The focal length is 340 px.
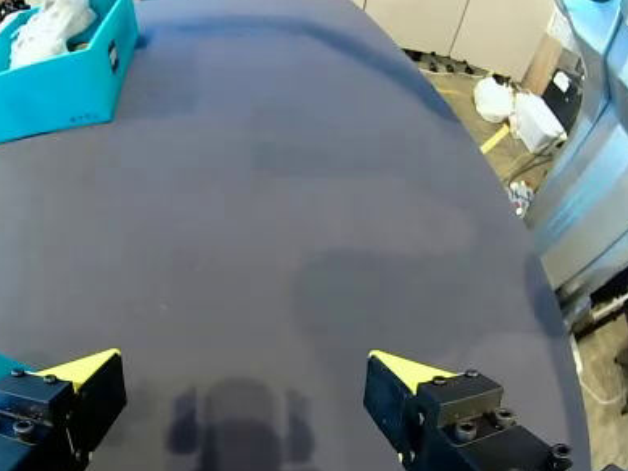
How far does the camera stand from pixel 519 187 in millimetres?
1152

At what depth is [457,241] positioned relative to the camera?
1.455ft

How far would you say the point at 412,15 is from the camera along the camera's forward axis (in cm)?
203.2

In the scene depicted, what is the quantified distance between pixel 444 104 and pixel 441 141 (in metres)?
0.141

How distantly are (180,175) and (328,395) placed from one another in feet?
1.073

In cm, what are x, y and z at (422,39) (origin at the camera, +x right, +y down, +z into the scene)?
(89.3, -145.6, 221.0)

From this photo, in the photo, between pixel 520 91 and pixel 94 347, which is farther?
pixel 520 91

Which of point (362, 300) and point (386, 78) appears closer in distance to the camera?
point (362, 300)

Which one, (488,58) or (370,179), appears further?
(488,58)

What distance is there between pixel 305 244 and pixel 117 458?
1.018 feet

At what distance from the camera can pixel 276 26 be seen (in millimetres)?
726

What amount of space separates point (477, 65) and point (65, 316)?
122.06 inches

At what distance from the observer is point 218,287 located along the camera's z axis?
34.9cm

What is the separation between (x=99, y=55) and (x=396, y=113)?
50.8cm

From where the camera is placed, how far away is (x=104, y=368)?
83mm

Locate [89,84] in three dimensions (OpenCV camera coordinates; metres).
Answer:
(-0.322, -0.227, 0.388)

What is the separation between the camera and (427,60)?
2.338 meters

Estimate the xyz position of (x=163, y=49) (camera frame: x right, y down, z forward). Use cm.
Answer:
(-30.7, -40.7, 60.6)

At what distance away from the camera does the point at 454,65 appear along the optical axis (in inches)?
94.42

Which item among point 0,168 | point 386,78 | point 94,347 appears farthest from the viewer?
point 386,78

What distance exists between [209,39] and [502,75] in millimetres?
2843

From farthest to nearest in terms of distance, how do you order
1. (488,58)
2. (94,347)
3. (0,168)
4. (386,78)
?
(488,58)
(386,78)
(0,168)
(94,347)

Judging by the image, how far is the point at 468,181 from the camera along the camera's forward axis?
51.8 centimetres
